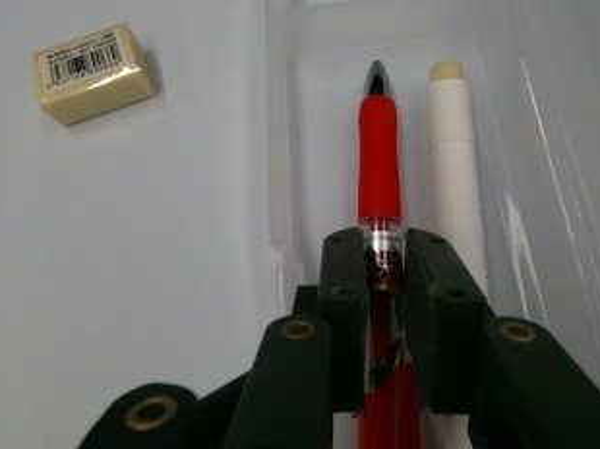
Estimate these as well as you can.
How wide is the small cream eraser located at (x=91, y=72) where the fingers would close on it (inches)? My estimate is 0.9 inches.
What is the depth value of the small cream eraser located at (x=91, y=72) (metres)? That's 0.132 metres.
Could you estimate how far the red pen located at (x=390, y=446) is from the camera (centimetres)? I'd say 7.9 centimetres.
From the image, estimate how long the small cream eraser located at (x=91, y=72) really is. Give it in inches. It measures roughly 1.4 inches.
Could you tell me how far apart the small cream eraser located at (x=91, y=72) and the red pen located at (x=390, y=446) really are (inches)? Somewhere around 5.4 inches.
